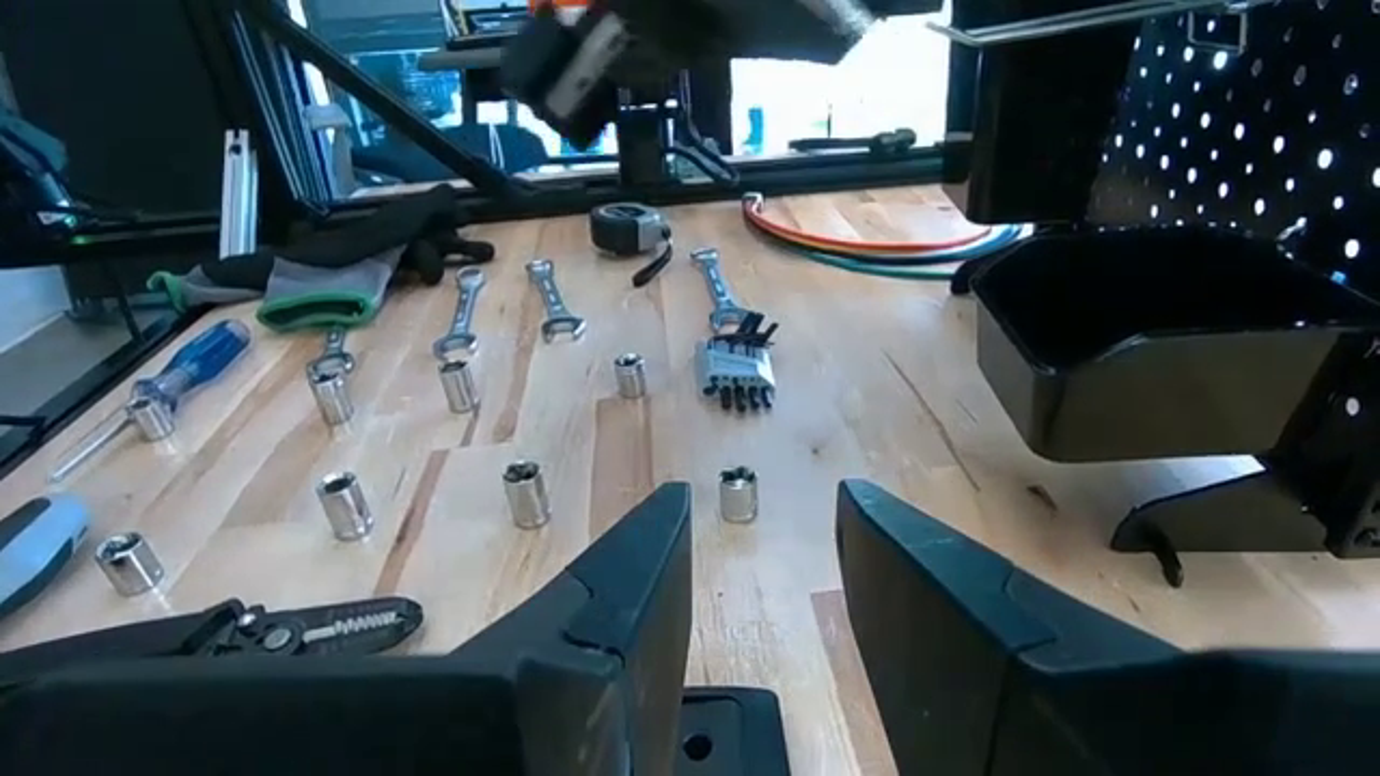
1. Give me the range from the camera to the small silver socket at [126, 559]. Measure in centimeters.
Looks like 28.7 centimeters.
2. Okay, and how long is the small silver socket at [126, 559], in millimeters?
I'd guess 26 millimeters.
